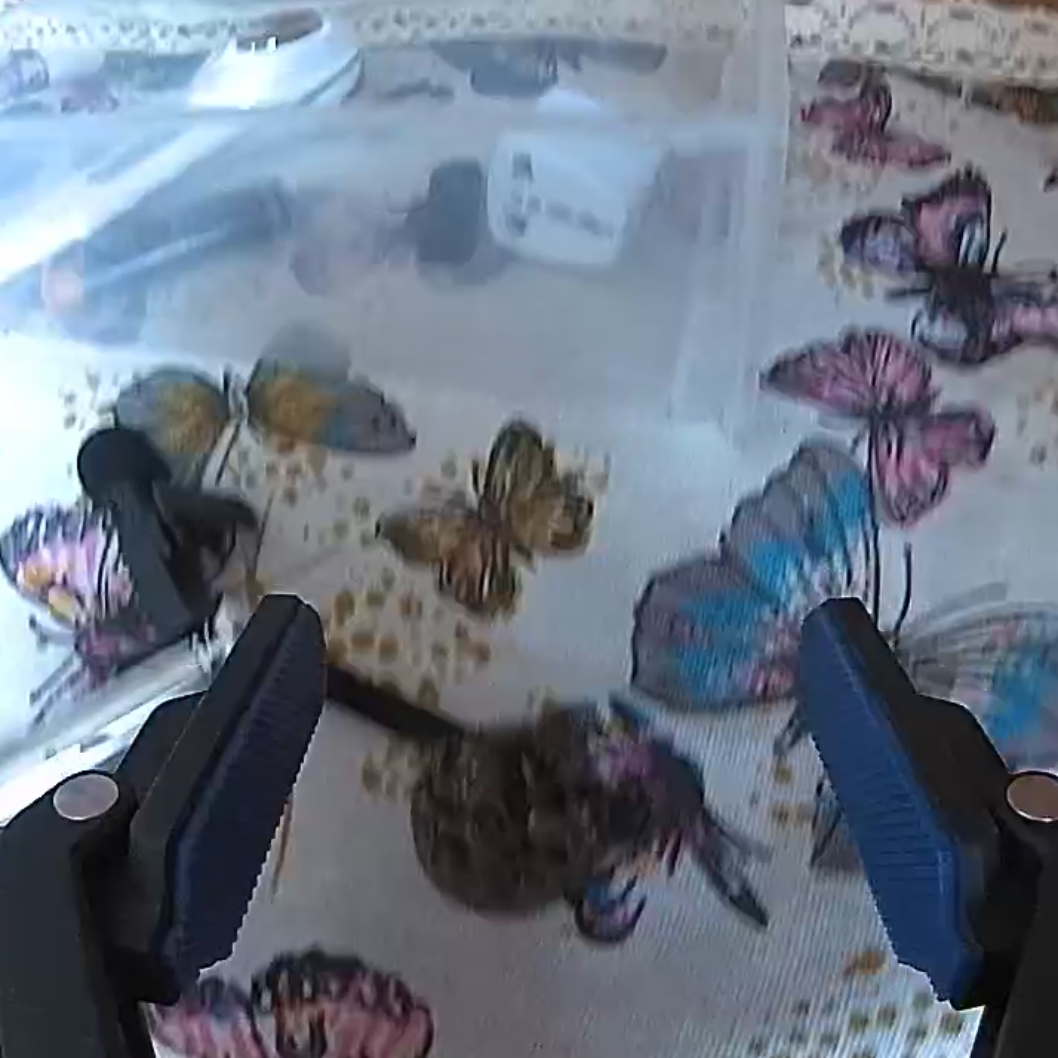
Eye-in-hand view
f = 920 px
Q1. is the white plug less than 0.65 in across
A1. Nope

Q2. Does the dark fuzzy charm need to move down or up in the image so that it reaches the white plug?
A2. up

